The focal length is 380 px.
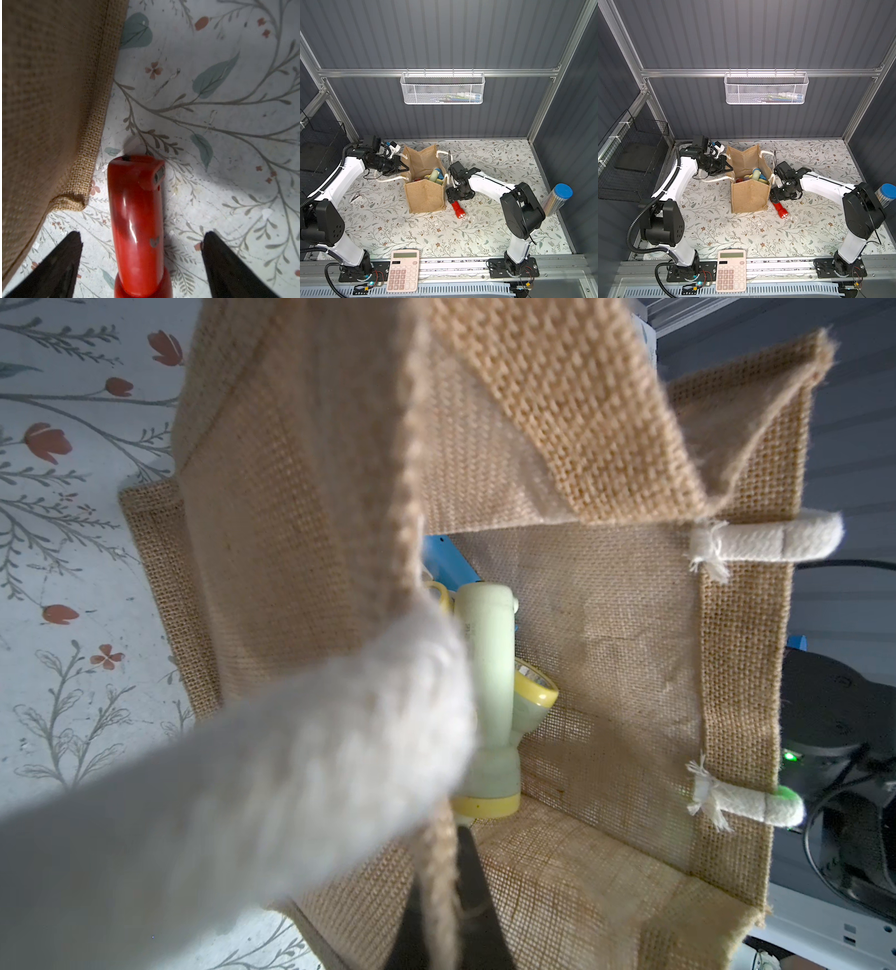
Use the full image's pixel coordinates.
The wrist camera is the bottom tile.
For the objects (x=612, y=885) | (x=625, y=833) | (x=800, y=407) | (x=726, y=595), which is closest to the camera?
(x=800, y=407)

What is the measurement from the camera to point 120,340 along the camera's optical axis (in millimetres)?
193

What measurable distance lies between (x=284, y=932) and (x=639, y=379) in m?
0.345

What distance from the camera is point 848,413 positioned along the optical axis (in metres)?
0.444

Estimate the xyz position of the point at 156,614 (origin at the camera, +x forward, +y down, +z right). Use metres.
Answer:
(0.208, -0.010, -0.163)

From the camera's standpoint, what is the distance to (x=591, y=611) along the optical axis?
20.8 cm

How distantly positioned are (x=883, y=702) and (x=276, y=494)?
0.889 feet

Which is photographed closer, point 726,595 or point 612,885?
point 726,595

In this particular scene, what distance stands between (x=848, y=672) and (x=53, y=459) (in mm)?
406

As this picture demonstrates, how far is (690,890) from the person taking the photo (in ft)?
0.642

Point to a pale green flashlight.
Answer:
(487, 670)

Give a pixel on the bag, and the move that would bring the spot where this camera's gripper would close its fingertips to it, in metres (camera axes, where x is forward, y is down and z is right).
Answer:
(609,647), offset (0.115, -0.043, 0.090)

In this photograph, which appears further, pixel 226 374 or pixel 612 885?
pixel 612 885

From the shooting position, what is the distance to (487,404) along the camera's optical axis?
0.232 feet

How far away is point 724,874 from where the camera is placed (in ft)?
0.629

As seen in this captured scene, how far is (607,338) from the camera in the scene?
0.058 meters

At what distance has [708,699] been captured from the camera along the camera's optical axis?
0.592 ft

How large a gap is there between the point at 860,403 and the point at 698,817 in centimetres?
53.5

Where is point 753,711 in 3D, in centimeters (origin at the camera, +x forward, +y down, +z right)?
(16.7, 3.2, 13.5)
